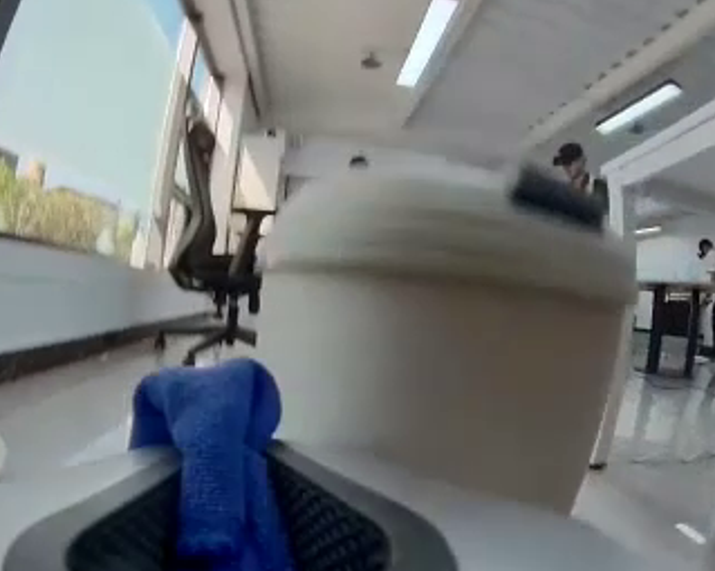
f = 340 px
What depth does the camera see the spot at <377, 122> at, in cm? Around 441.1 cm.
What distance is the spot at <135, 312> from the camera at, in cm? 131.2 cm.
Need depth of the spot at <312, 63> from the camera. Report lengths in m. Estimated at 3.306 m.
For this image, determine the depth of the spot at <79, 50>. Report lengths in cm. The spot at <79, 50> sits about 97.2 cm away.
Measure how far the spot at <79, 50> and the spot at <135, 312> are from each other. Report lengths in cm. My estimate is 128.7 cm.
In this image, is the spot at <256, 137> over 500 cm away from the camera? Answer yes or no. no
